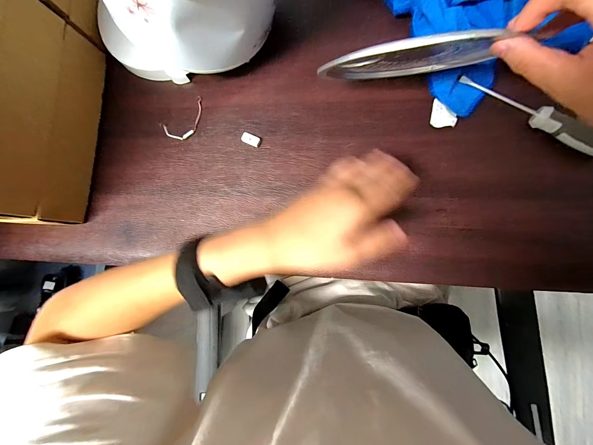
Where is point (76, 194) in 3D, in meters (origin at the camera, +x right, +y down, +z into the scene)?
(-0.317, -0.040, 0.369)

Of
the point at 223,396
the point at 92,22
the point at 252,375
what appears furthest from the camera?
the point at 92,22

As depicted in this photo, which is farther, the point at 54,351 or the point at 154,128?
the point at 154,128

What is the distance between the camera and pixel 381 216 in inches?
8.95

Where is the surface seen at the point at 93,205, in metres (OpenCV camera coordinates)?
(-0.310, -0.025, 0.390)

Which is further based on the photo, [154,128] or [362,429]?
[154,128]

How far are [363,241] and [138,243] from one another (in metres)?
0.319

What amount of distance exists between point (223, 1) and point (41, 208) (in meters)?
0.334

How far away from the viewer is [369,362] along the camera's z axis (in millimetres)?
272

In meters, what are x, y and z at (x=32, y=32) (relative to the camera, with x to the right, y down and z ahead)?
(-0.313, -0.226, 0.303)

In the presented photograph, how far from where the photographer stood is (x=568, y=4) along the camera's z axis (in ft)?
0.477

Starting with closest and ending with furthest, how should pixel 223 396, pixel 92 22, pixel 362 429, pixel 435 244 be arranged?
1. pixel 362 429
2. pixel 223 396
3. pixel 435 244
4. pixel 92 22

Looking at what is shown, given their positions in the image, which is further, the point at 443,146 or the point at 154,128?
the point at 154,128

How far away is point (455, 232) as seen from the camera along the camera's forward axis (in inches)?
12.43

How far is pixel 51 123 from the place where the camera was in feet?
1.083

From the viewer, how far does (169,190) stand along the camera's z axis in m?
0.373

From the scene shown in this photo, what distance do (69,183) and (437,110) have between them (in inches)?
20.04

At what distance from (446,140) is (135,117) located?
0.443 m

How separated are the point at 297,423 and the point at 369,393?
0.071m

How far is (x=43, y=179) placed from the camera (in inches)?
12.91

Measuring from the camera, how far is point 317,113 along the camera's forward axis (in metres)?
0.347

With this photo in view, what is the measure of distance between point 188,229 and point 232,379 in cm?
20.0

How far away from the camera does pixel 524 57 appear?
6.82 inches
